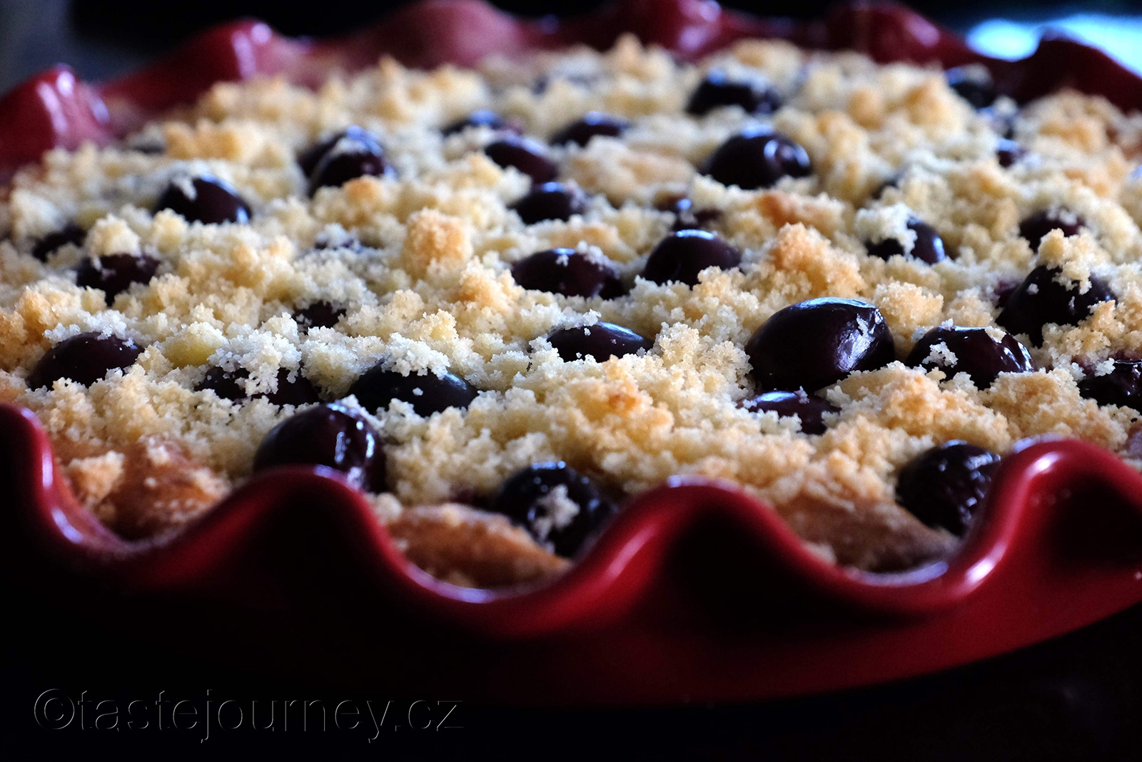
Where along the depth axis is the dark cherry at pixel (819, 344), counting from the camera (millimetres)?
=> 291mm.
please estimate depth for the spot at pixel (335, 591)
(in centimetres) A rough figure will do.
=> 24cm.
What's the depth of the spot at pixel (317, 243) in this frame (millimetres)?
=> 348mm.
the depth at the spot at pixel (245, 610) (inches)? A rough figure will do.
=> 10in.
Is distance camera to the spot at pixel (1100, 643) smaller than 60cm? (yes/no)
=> Yes.
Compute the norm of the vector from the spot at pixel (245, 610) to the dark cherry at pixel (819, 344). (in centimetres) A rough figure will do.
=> 11cm.
